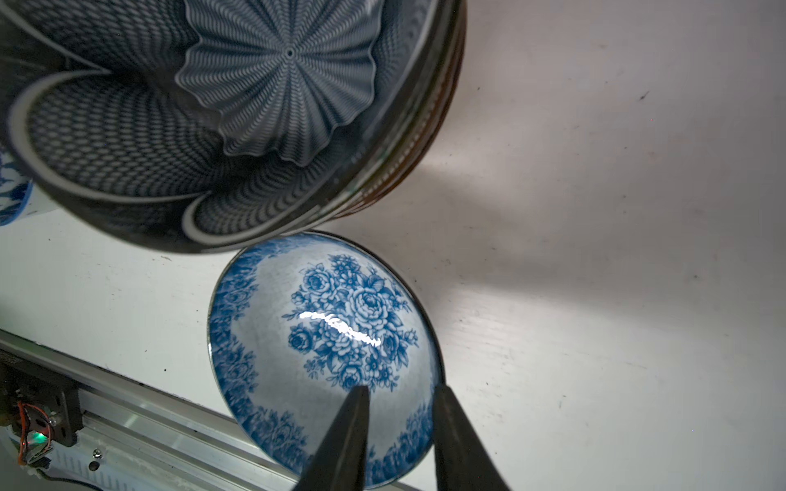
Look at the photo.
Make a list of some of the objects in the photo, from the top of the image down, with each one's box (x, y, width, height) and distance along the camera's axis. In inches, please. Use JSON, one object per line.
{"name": "dark patterned bowl", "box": [0, 0, 465, 252], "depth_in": 3.5}
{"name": "blue floral plate", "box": [208, 232, 237, 255], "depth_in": 6.6}

